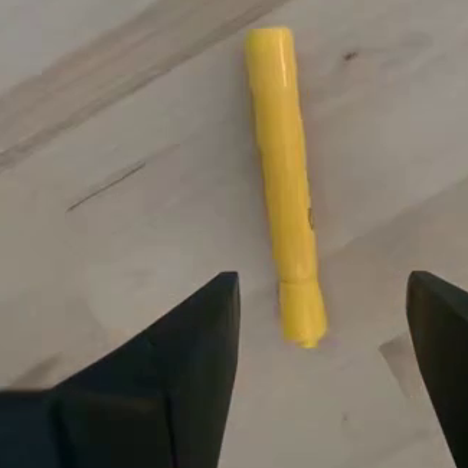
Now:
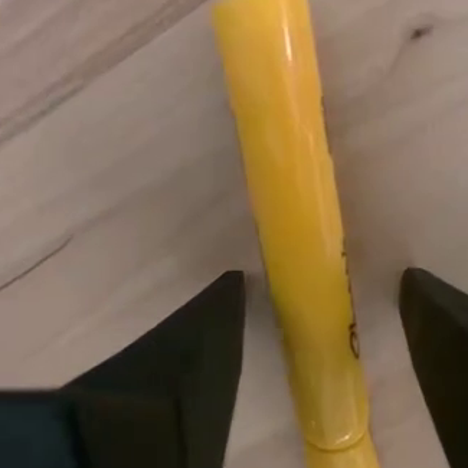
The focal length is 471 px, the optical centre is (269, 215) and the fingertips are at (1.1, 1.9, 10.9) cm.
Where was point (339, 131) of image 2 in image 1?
[304, 107]
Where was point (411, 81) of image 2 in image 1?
[344, 82]
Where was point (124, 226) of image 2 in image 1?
[177, 157]
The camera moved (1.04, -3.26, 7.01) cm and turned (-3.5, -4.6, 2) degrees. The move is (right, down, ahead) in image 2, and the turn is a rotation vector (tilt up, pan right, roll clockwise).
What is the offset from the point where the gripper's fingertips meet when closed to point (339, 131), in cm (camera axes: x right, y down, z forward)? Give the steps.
Match in image 1: (304, 107)
Lens distortion: small
Corrected for the turn = (304, 107) rotated by (3.5, 4.6, -2) degrees = (339, 73)
Parallax in y = 73 - 131 = -58 px
Pixels from centre = 73 - 215 = -142 px
Depth = (focal length * move down - pixels from centre * move ahead) / parallax = (471 * (-3.26) - (-142) * 7.01) / (-58) = (-1535.46 - (-995.42)) / (-58) = -540.04 / (-58) = 9.3 cm
Right of the camera = (x - centre x) * depth / focal length = (339 - 269) * 9.3 / 471 = 1.4 cm
Down from the camera = (y - centre y) * depth / focal length = (131 - 215) * 9.3 / 471 = -1.7 cm
From the fingertips = (right, down, depth) - fingertips = (1.4, -1.7, 9.3) - (1.1, 1.9, 10.9) = (0.3, -3.6, -1.6) cm
Between the fingers? no
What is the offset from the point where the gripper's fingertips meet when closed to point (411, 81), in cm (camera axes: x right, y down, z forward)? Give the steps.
Match in image 1: (344, 82)
Lens distortion: small
Corrected for the turn = (344, 82) rotated by (3.5, 4.6, -2) degrees = (380, 45)
Parallax in y = 45 - 81 = -36 px
Pixels from centre = 45 - 215 = -170 px
Depth = (focal length * move down - pixels from centre * move ahead) / parallax = (471 * (-3.26) - (-170) * 7.01) / (-36) = (-1535.46 - (-1191.7)) / (-36) = -343.76 / (-36) = 9.5 cm
Right of the camera = (x - centre x) * depth / focal length = (411 - 269) * 9.5 / 471 = 2.9 cm
Down from the camera = (y - centre y) * depth / focal length = (81 - 215) * 9.5 / 471 = -2.7 cm
From the fingertips = (right, down, depth) - fingertips = (2.9, -2.7, 9.5) - (1.1, 1.9, 10.9) = (1.8, -4.6, -1.4) cm
Between the fingers? no
